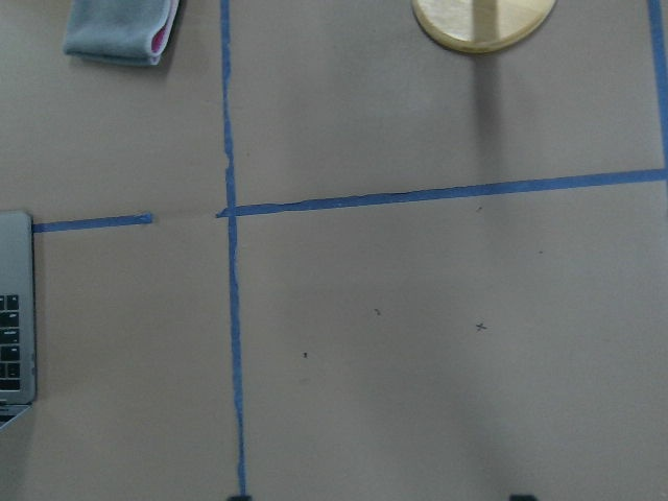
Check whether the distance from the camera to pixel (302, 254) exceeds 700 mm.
No

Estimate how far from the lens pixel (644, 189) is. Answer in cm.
41.1 cm

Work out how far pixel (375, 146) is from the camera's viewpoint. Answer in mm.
464 mm

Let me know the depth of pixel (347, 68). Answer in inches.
18.7 in

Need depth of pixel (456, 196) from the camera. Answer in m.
0.445 m

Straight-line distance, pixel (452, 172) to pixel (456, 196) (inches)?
0.9 in

